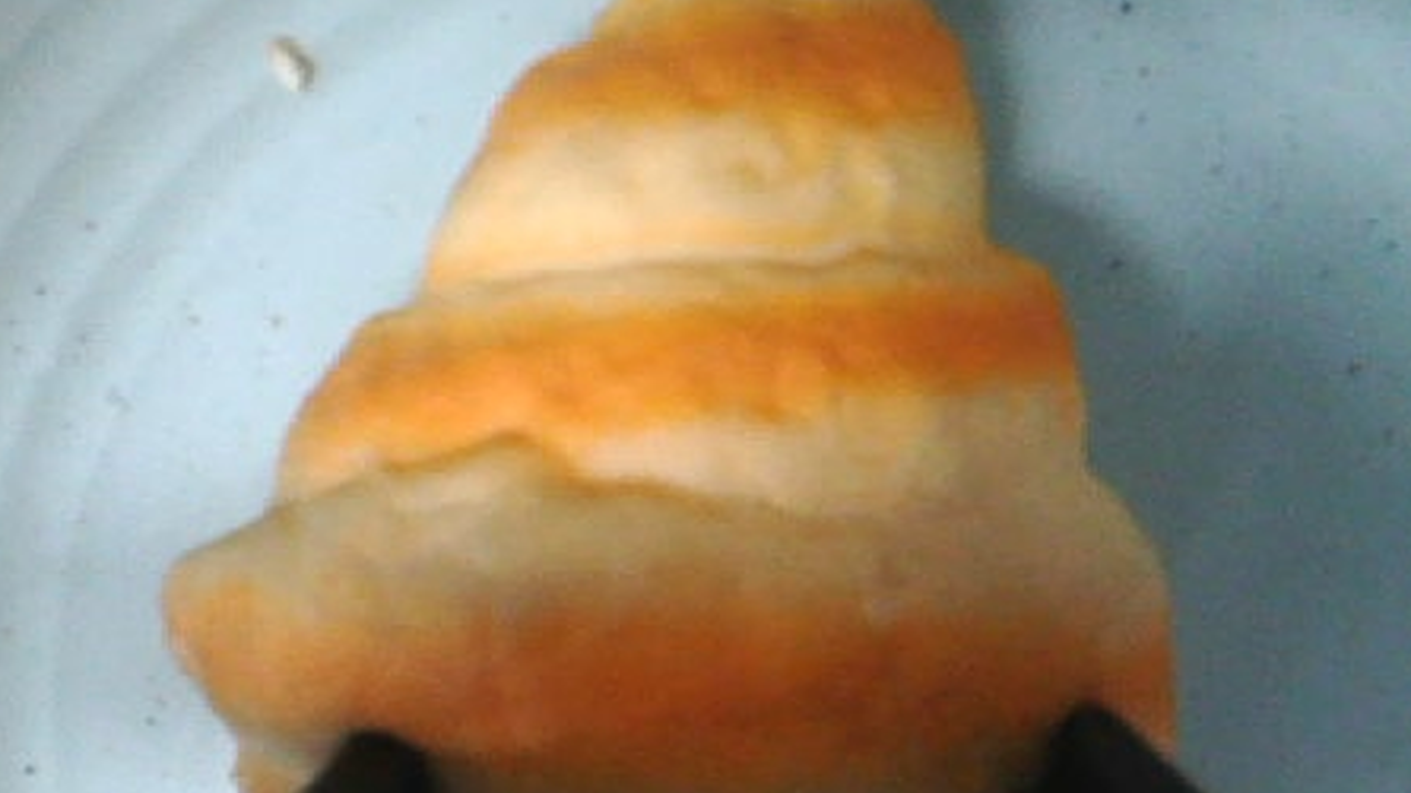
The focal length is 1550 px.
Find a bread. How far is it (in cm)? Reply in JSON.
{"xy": [699, 518], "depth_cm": 10.9}
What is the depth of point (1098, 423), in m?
0.15
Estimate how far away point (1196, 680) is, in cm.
15.7
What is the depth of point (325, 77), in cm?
14.6
